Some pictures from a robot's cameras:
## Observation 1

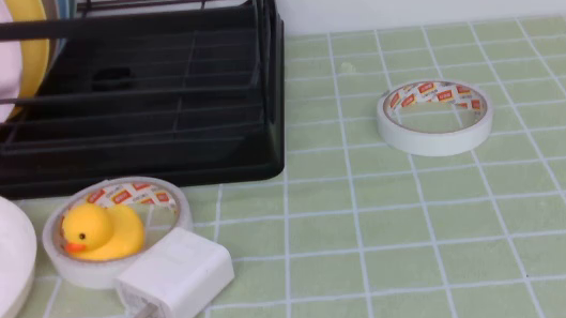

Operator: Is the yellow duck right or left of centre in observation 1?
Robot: Left
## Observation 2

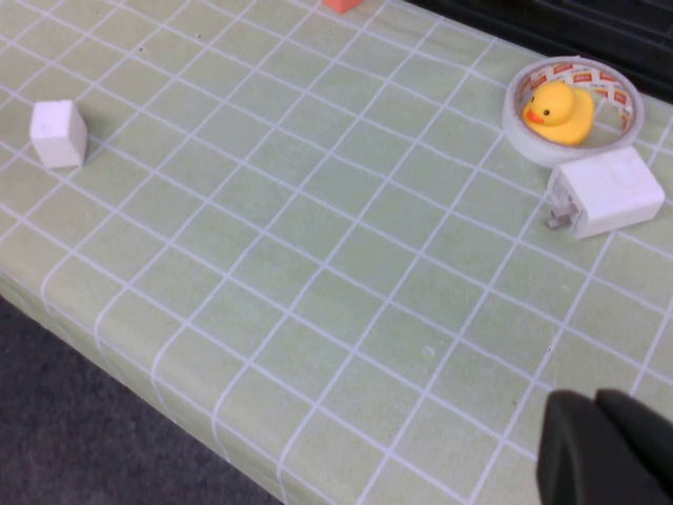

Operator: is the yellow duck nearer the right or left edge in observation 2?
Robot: Right
